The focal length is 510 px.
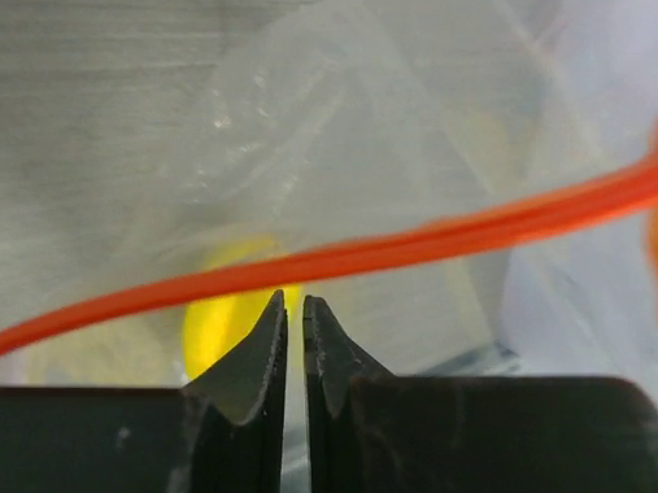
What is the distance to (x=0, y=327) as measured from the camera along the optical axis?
0.260 metres

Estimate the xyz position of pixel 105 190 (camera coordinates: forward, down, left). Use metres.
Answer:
(0.267, -0.030, 0.119)

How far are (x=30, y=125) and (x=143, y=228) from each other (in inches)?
3.11

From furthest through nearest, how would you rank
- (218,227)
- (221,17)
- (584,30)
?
(584,30)
(218,227)
(221,17)

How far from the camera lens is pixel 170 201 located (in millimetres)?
291

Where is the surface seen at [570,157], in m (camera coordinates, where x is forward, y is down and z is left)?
(0.487, -0.084, -0.228)

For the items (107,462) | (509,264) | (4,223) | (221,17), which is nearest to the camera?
(107,462)

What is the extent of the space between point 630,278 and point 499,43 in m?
0.251

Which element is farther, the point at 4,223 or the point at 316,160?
the point at 316,160

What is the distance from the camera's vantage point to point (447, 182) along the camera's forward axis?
0.427 m

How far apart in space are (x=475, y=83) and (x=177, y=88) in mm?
244

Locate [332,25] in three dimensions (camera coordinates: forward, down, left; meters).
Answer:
(0.314, -0.137, -0.002)

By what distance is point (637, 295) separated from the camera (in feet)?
1.568

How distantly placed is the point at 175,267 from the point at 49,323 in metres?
0.075

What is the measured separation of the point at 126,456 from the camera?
0.038 m

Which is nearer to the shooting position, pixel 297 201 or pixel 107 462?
pixel 107 462

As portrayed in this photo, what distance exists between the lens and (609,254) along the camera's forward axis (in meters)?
0.489

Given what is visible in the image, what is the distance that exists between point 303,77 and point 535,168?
0.272 meters

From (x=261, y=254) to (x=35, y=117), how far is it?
161mm

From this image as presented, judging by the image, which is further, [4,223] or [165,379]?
[165,379]

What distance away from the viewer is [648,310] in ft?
1.554

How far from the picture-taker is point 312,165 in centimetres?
34.1

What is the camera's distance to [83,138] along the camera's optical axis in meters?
0.252
